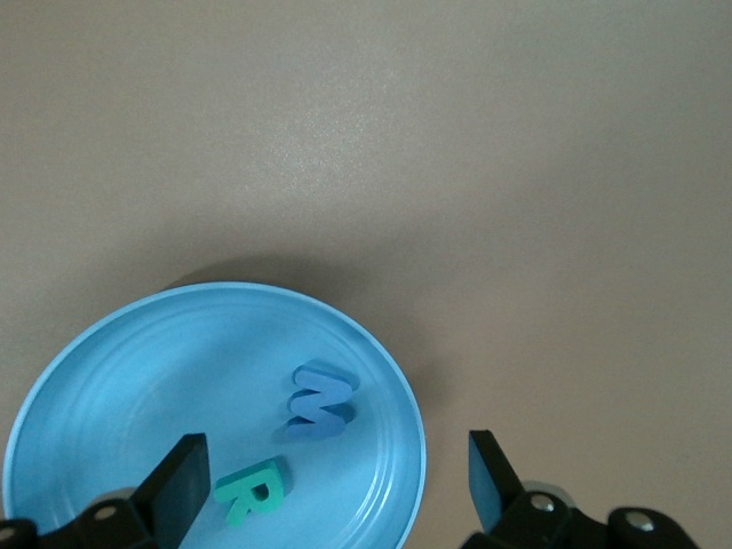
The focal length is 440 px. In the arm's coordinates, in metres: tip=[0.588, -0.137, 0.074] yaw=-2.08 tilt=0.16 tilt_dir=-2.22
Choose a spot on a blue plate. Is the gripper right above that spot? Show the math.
Blue plate: pixel (103, 378)
Spot straight below the gripper: (325, 372)
Offset right in the image ≈ -0.109 m
Offset up in the image ≈ 0.004 m
Image right, in the arm's axes = (cos(yaw), sin(yaw)) = (cos(-2.08), sin(-2.08)) = (-0.487, -0.873)
Image up, in the arm's axes = (-sin(yaw), cos(yaw)) = (0.873, -0.487)
Move = offset right * image right + offset up * image up = -0.109 * (-0.487, -0.873) + 0.004 * (0.873, -0.487) = (0.057, 0.093) m
New position = tip + move = (0.588, -0.137) + (0.057, 0.093) = (0.645, -0.044) m
Length of the move = sqrt(0.057^2 + 0.093^2) = 0.109 m
Lined up (within 0.02 m)? 0.109 >= 0.02, so no
